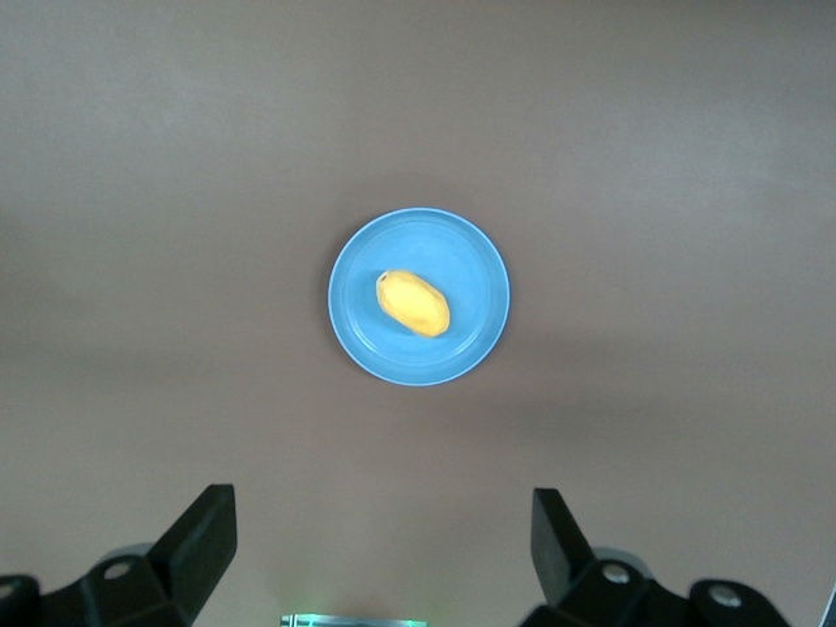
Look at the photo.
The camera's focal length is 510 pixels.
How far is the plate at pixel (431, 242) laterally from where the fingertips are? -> right 1.0 inches
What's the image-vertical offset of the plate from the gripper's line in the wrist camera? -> up 3.7 inches
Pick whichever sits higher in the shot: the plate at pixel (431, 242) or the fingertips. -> the plate at pixel (431, 242)
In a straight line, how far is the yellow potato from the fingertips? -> roughly 14.2 inches
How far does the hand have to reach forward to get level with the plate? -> roughly 16.0 inches
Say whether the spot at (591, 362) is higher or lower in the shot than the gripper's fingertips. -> higher
